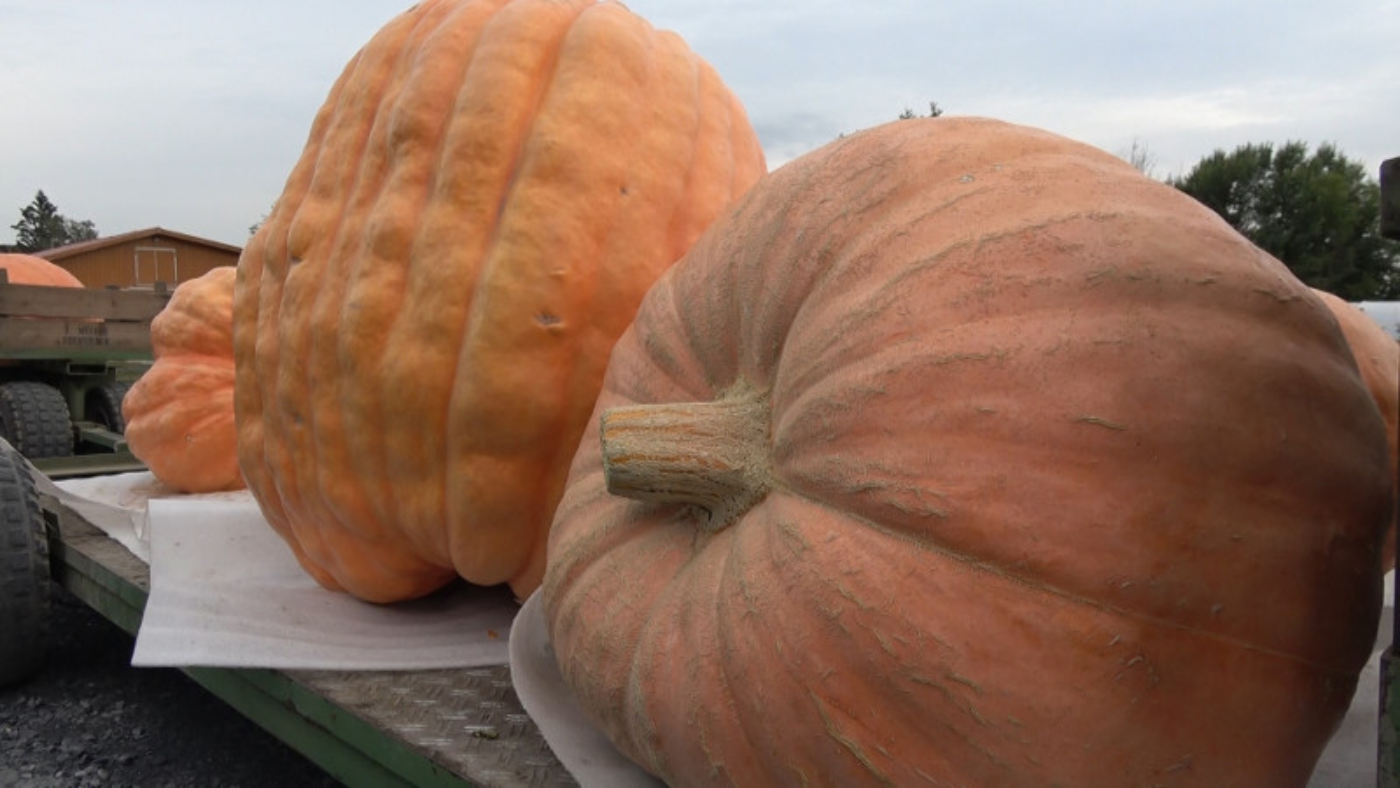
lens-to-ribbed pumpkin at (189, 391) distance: 16.1 feet
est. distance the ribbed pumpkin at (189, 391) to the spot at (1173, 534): 12.0 feet
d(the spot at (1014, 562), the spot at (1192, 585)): 0.8 feet
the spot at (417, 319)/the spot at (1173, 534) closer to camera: the spot at (1173, 534)
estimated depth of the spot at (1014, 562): 6.9 feet
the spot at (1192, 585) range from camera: 6.8 feet
